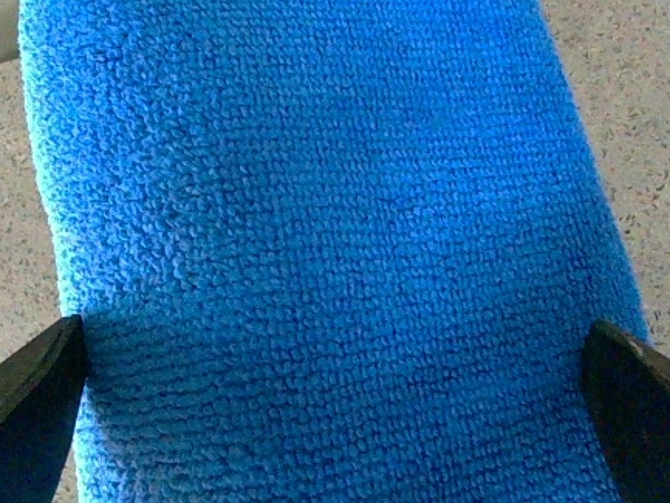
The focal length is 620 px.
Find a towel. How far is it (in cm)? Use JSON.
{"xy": [342, 259], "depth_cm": 9.8}
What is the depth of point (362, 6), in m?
0.114
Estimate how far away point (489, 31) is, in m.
0.118
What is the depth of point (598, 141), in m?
0.239
